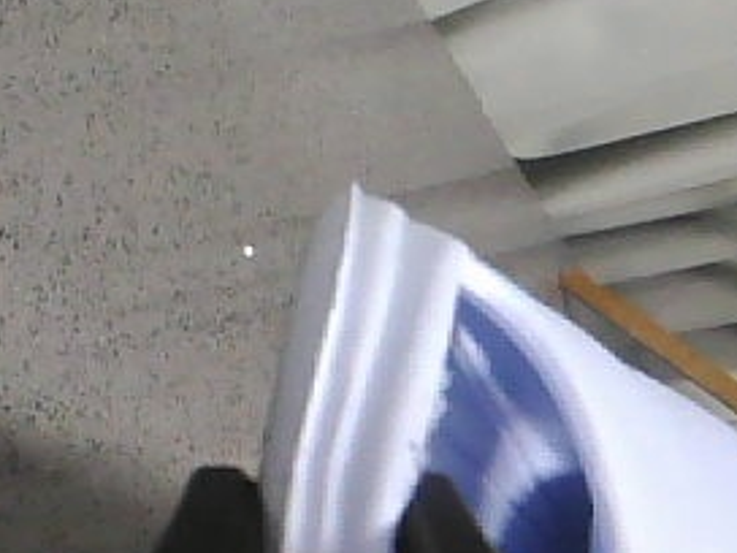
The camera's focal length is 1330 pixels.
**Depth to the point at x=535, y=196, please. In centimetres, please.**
Around 103.9 cm.

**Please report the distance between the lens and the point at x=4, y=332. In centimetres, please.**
About 36.9 cm from the camera.

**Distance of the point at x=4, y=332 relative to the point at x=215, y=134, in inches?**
Close to 6.8 in.

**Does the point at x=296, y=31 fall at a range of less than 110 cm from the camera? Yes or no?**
yes

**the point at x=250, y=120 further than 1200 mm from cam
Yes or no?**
no

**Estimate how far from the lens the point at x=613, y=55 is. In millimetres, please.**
907 mm or so.

